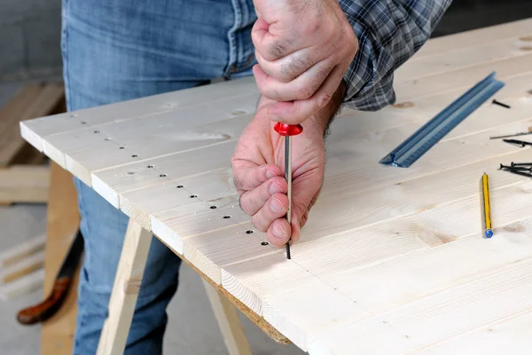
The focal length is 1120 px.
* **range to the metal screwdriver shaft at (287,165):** 1.4 metres
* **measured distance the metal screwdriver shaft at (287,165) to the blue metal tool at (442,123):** 0.5 metres
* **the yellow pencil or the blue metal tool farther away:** the blue metal tool
